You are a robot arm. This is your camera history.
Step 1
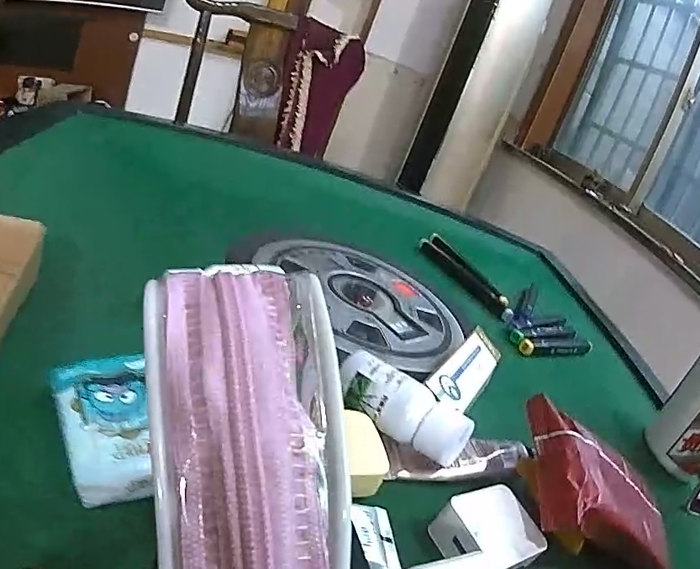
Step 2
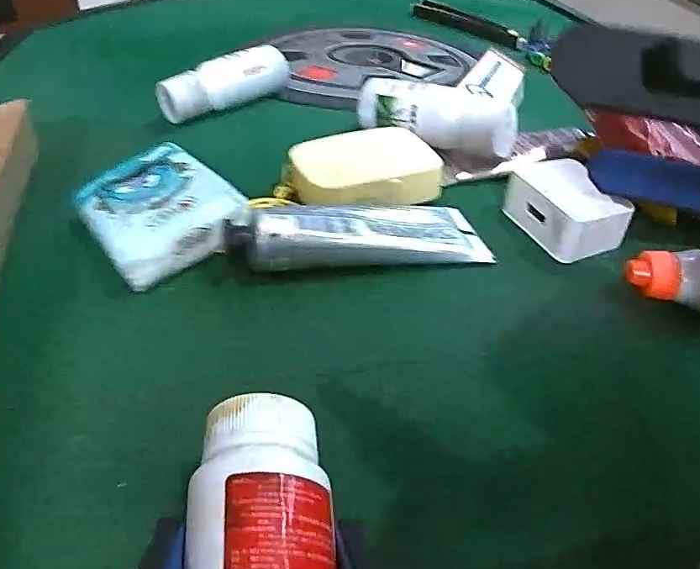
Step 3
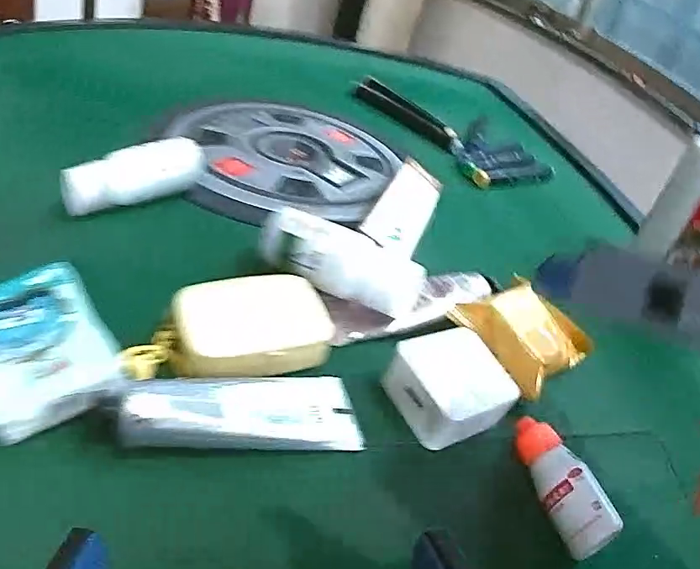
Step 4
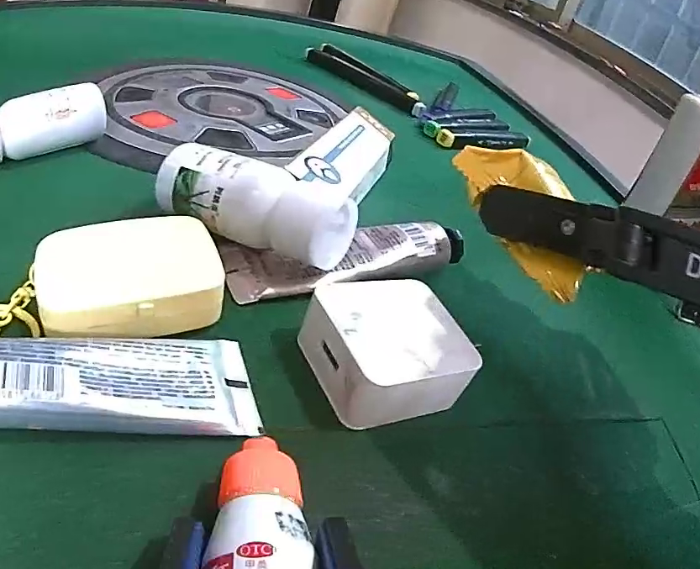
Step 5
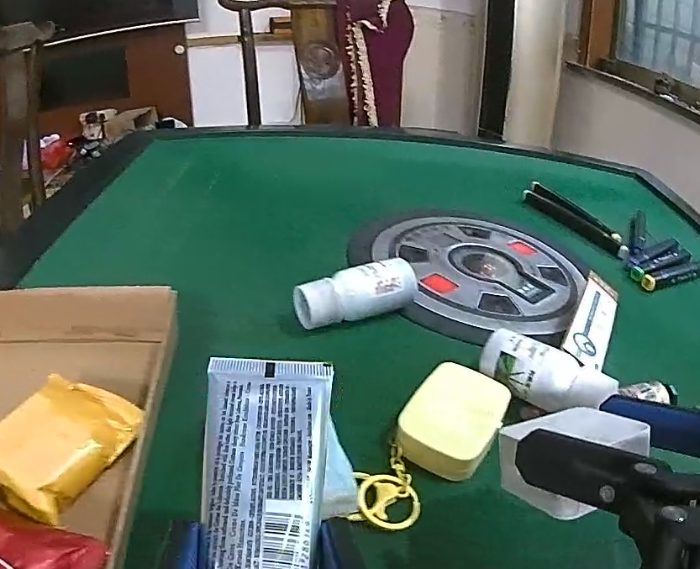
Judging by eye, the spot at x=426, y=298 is 0.380m from the camera.
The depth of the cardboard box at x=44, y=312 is 0.283m.
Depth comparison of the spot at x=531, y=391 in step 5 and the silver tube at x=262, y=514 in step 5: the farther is the spot at x=531, y=391 in step 5.
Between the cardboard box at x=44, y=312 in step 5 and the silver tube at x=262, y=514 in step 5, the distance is 0.248m.
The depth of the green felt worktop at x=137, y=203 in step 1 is 0.453m.
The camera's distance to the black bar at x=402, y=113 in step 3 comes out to 0.530m.
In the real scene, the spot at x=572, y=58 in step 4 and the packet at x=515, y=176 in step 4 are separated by 1.518m, point to point.
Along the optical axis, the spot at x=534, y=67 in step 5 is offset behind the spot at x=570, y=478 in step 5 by 1.737m.
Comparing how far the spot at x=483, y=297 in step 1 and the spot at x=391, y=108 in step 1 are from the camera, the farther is the spot at x=391, y=108 in step 1.
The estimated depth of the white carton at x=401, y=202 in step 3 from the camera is 0.330m.
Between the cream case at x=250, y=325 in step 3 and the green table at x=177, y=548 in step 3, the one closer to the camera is the green table.
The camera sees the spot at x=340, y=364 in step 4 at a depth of 0.162m.
